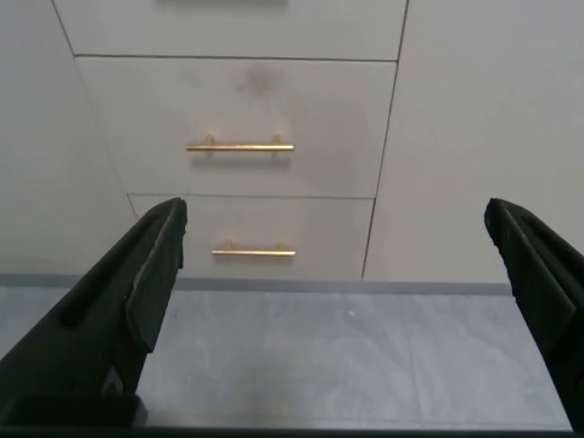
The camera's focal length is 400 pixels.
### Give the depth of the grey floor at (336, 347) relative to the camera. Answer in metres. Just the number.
0.799

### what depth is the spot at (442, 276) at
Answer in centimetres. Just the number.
85.8

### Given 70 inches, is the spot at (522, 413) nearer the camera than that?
Yes

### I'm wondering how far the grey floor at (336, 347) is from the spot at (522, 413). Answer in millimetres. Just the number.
364

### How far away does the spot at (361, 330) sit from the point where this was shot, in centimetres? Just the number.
82.4

